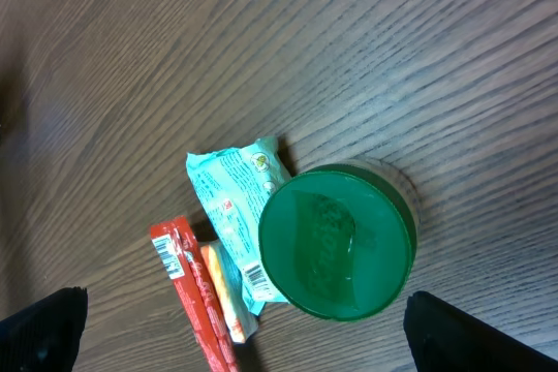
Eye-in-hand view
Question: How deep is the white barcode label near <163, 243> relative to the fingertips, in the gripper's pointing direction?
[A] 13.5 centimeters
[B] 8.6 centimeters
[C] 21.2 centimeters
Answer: [A] 13.5 centimeters

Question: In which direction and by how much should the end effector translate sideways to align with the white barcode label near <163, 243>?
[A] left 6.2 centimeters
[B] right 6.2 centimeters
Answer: [A] left 6.2 centimeters

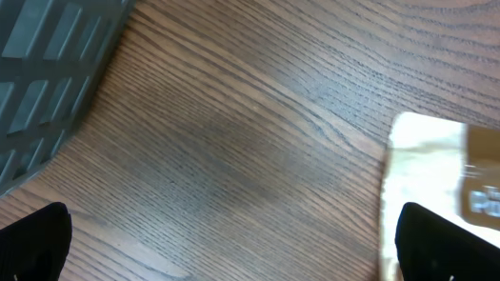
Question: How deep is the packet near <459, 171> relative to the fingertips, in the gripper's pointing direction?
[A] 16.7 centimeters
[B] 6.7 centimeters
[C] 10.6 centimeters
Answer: [C] 10.6 centimeters

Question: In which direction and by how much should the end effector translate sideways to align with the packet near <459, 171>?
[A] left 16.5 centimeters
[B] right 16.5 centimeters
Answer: [B] right 16.5 centimeters

